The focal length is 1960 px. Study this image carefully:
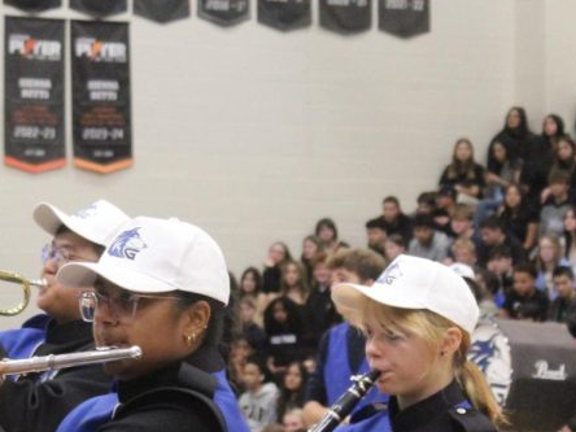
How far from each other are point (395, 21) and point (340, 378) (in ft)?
35.4

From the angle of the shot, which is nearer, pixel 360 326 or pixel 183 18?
pixel 360 326

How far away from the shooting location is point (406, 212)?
2016 centimetres

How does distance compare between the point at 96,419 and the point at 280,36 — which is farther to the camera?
the point at 280,36

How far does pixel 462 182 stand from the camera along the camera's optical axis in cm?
1988

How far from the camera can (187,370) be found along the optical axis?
146 inches

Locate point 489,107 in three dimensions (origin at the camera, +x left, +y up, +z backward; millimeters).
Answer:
(-2127, 1148, -20852)

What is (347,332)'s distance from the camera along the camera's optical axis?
32.4ft

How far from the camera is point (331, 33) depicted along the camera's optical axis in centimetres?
1983

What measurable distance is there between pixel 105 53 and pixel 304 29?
2.21 metres

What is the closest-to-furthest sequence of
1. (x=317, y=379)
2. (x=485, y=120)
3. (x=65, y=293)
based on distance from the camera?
(x=65, y=293) → (x=317, y=379) → (x=485, y=120)

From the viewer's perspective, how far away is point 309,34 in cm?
1971

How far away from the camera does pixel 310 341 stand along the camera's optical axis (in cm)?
1734

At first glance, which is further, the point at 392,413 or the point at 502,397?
the point at 502,397

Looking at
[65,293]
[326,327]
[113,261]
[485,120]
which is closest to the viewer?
[113,261]

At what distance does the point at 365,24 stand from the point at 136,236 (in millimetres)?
16441

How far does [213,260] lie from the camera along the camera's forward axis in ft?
12.3

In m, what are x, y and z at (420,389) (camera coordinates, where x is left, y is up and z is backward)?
(-0.28, -0.37, -4.19)

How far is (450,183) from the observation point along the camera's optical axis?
1992cm

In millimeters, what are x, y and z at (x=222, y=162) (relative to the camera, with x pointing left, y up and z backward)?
(642, 520, -19218)

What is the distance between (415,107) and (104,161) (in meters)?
3.62

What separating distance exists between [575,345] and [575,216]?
5826mm

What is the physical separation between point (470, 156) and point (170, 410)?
16.5m
